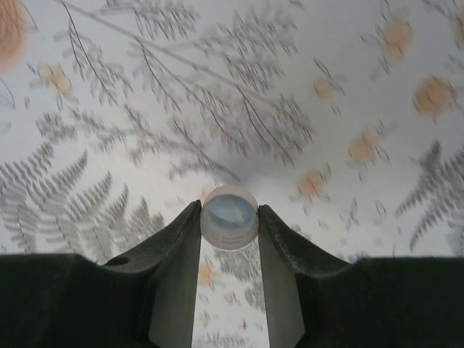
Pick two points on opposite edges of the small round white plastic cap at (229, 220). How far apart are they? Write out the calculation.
True span ≈ 3.2 cm
Edge pixels: (229, 185), (229, 250)
Apparent span = 250 - 185 = 65 px
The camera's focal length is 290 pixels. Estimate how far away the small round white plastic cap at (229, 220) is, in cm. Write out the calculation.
Distance = focal length * true span / apparent span = 290 * 3.2 / 65 = 14.3 cm
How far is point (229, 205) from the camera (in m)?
0.138
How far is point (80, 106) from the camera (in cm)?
16.1
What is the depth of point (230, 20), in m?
0.141
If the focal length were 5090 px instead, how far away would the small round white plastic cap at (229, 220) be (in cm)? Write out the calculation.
Distance = focal length * true span / apparent span = 5090 * 3.2 / 65 = 250.6 cm
